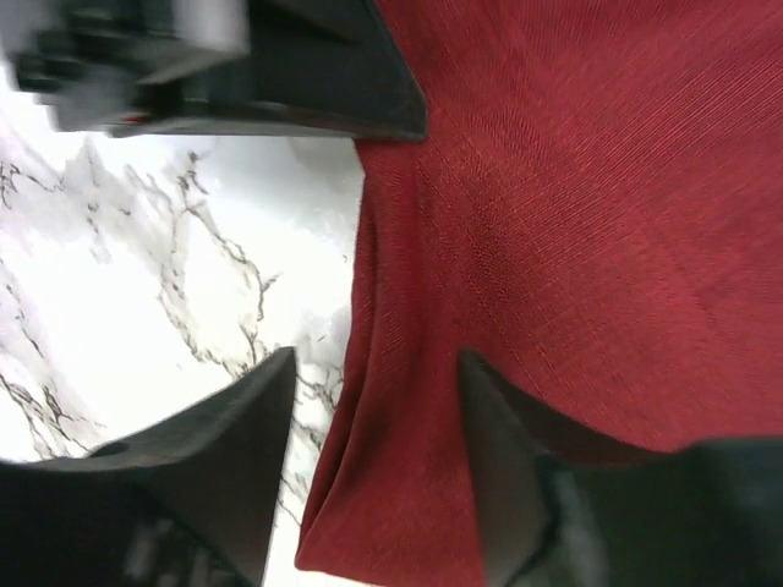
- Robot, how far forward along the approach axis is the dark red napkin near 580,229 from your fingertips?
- The remaining forward travel before the fingers are even with the dark red napkin near 580,229 is 37 mm.
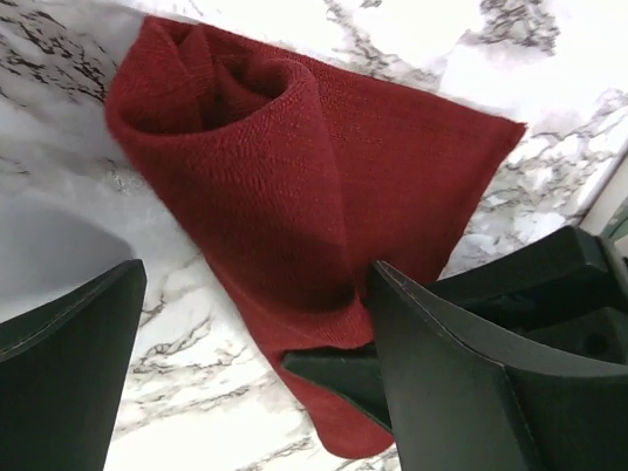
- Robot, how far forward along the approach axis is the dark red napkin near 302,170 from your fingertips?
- The remaining forward travel before the fingers are even with the dark red napkin near 302,170 is 8 mm.
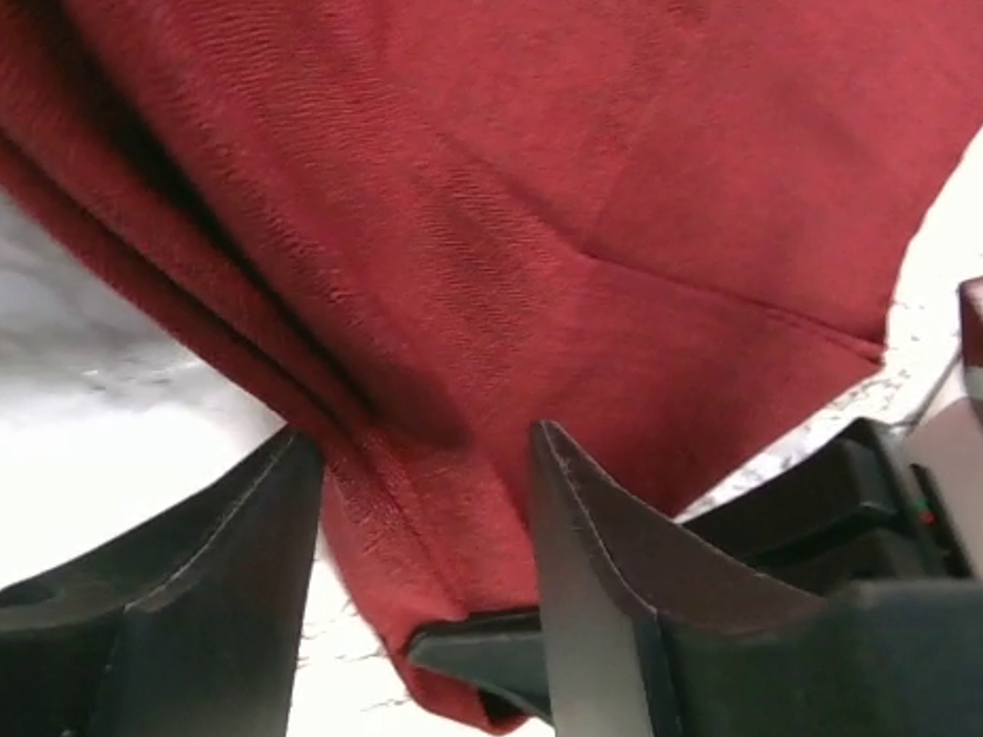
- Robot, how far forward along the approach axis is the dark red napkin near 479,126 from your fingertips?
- The remaining forward travel before the fingers are even with the dark red napkin near 479,126 is 62 mm.
